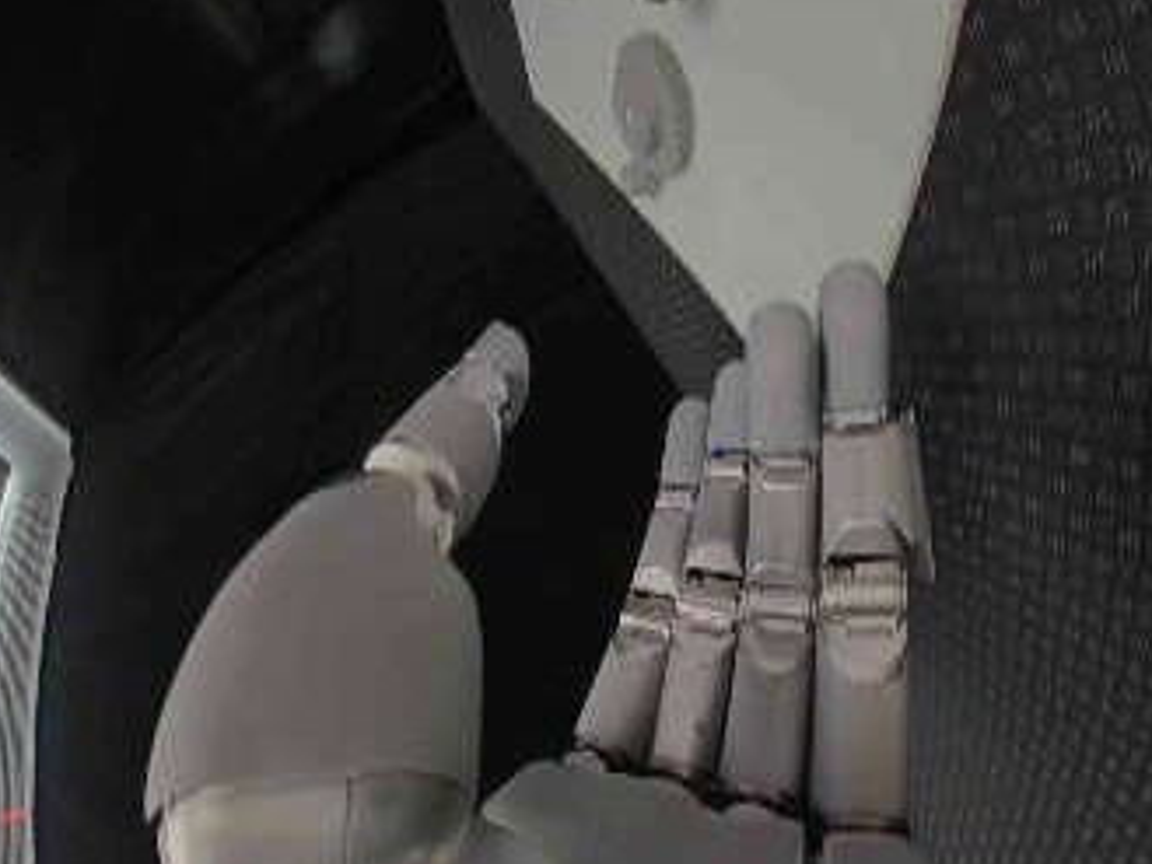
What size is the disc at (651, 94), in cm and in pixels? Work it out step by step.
Physical size ≈ 7.3 cm
Edge pixels: (651, 33), (651, 194)
Size in the image = 194 − 33 = 161 px
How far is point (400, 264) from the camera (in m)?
0.994
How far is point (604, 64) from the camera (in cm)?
23.8
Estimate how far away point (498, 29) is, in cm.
38.5
